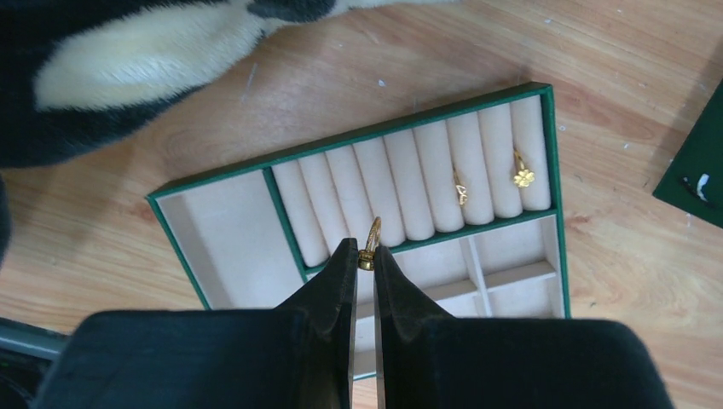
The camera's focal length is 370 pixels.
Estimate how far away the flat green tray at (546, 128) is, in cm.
20.2
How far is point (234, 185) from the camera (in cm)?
21.0
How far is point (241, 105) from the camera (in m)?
0.201
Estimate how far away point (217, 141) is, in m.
0.208
